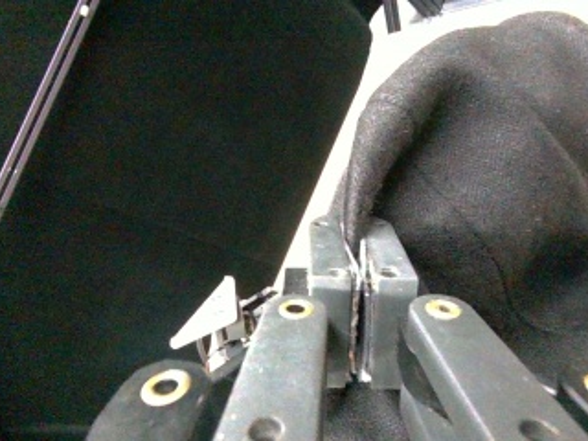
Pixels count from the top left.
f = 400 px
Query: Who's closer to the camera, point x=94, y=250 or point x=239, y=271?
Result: Point x=94, y=250.
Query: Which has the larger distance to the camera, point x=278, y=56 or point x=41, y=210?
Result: Point x=278, y=56.
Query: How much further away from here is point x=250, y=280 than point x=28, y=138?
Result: Roughly 46.9 centimeters.
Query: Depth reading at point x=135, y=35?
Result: Roughly 106.1 centimeters.
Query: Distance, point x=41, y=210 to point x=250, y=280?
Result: Roughly 67.6 centimeters.
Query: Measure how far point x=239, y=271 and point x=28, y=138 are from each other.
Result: Roughly 72.7 centimeters.
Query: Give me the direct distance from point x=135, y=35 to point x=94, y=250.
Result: Roughly 60.0 centimeters.
